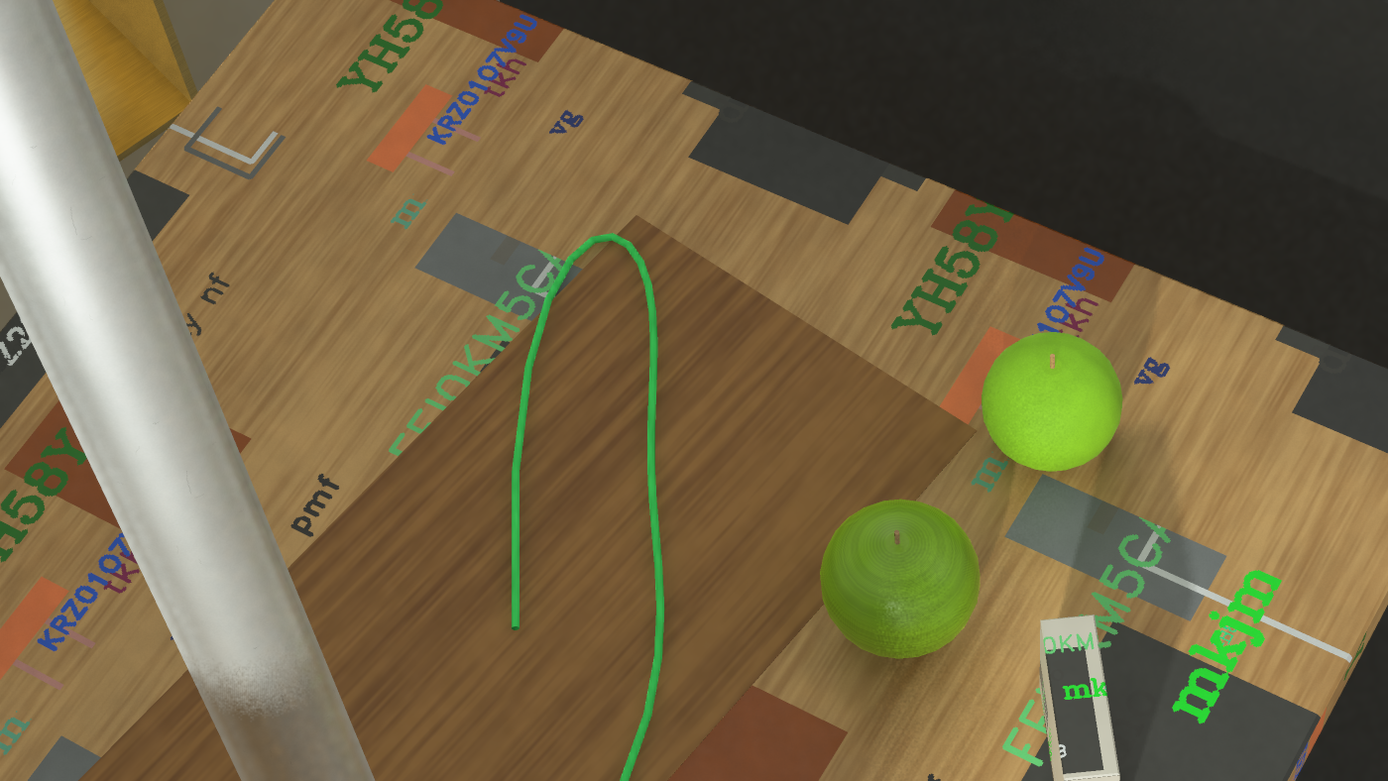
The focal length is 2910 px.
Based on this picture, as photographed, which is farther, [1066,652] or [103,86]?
[103,86]

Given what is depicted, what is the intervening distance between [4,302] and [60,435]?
4.143 feet

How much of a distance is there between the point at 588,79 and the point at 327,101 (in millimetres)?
154

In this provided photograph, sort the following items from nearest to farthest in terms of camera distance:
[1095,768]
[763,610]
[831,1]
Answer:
[1095,768] → [763,610] → [831,1]

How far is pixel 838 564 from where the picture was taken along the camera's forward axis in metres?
1.436

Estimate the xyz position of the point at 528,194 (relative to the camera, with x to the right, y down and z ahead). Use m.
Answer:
(-0.094, -0.112, 1.656)

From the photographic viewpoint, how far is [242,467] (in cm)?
110.1

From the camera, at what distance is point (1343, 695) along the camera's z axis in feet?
7.119

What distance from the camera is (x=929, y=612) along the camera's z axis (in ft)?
4.667

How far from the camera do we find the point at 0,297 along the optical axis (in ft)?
9.243

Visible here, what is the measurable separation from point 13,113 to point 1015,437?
690 millimetres

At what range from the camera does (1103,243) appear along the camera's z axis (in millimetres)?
1867

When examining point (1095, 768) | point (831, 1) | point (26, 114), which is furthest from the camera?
point (831, 1)

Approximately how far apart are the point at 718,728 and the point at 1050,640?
18.1 cm

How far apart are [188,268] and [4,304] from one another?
4.012 ft

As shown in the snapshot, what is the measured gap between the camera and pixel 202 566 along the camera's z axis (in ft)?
3.620

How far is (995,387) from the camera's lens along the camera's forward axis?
149.2 centimetres

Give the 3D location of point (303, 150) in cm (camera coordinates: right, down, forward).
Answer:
(-22.7, -14.0, 168.9)

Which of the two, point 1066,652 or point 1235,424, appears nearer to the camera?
point 1066,652

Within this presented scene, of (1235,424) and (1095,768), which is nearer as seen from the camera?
(1095,768)

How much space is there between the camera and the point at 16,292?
0.993 m

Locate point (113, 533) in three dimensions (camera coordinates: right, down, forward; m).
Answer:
(-0.312, 0.077, 1.559)

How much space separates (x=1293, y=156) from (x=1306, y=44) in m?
0.102
